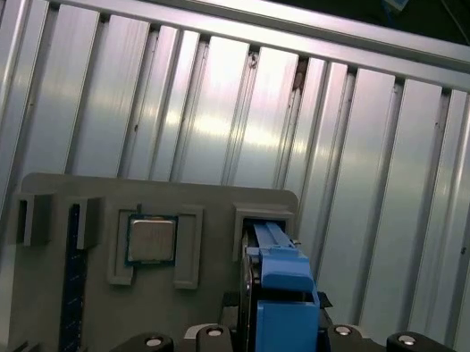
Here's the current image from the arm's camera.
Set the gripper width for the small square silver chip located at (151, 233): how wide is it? 3.1 centimeters
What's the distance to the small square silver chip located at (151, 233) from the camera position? 25.6 centimeters
